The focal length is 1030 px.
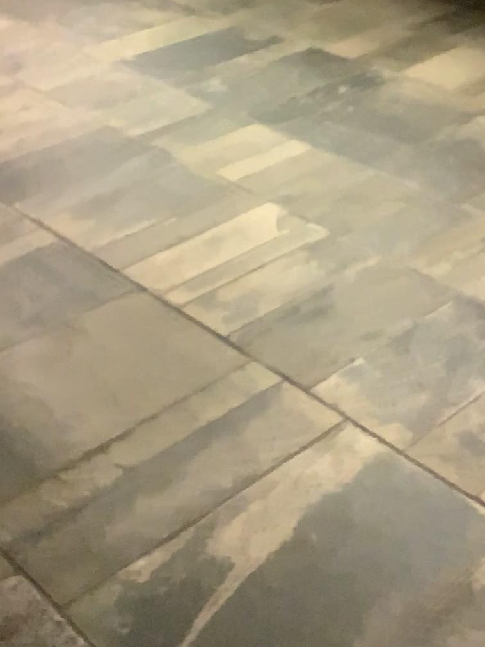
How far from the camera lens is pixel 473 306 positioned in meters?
2.02

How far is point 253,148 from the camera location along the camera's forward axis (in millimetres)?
2658

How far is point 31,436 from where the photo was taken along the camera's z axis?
1.75 m

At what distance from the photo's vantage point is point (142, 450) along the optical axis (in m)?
1.72

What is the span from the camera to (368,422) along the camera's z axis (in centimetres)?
176

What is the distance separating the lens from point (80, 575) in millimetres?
1496

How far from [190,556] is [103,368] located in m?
0.49

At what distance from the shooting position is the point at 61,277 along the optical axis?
7.14ft

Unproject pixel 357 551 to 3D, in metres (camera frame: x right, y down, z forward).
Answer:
(0.17, 0.33, 1.52)

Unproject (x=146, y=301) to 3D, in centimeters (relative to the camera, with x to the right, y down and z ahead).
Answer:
(-19, -4, 209)

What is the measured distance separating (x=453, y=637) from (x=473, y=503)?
0.84 ft

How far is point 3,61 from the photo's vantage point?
3.25 m

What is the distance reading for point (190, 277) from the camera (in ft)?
7.08

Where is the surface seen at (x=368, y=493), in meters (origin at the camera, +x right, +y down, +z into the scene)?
(0.19, 0.26, 1.62)
